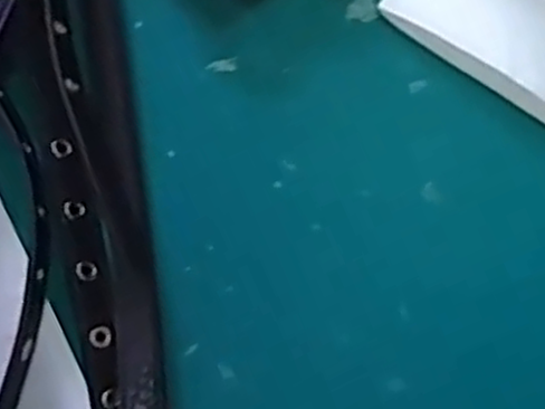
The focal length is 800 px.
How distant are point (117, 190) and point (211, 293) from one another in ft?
0.217

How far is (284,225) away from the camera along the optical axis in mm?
387

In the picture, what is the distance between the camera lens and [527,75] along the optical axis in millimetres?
364

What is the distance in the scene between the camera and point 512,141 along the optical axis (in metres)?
0.381

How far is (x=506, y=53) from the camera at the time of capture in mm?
365

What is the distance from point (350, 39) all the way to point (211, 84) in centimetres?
7.2

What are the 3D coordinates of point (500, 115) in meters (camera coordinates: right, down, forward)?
(0.112, -0.044, 0.383)

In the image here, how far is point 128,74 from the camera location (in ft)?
1.333

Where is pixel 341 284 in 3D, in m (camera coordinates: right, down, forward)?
(0.033, 0.038, 0.384)

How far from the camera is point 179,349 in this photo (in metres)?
0.379

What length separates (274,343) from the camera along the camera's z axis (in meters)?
0.382

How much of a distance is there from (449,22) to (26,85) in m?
0.203

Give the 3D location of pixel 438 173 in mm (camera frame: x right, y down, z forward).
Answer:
(81, -15, 384)

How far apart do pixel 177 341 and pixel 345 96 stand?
0.140 meters

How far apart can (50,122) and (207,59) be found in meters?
0.079

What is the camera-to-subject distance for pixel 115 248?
0.390m

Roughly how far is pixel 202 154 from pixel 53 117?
0.072m

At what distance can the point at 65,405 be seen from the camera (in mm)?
376
